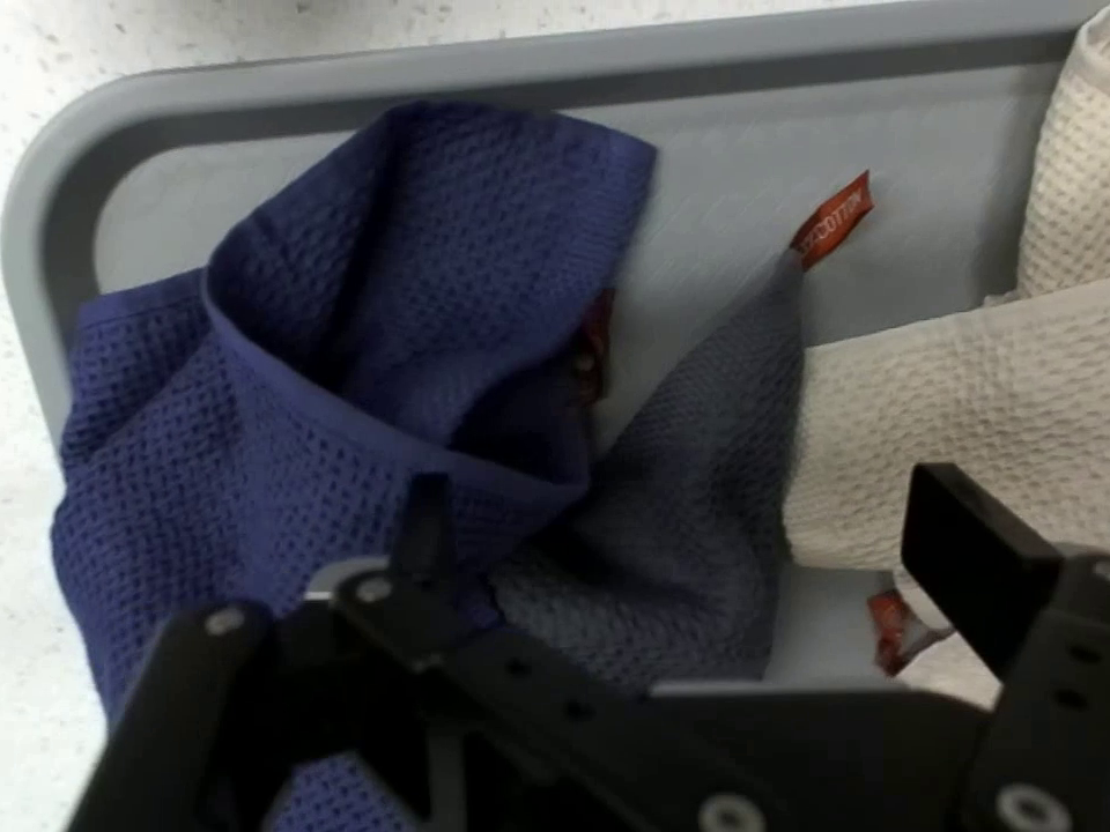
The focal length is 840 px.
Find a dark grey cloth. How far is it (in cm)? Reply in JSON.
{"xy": [638, 585], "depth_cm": 26.8}
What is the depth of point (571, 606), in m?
0.25
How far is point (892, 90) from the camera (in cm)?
25.7
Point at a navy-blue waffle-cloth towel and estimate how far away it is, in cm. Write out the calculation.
Location: (335, 365)
Edge pixels: (66, 487), (614, 272)
Size in pixels = √((614 − 66)² + (487 − 272)²) = 589 px
Physical size ≈ 17.2 cm
Depth = focal length × physical size / size in pixels = 840 × 17.2 / 589 = 24.5 cm
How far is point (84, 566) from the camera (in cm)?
23.6
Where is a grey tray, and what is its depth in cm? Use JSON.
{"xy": [793, 99], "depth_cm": 25.6}
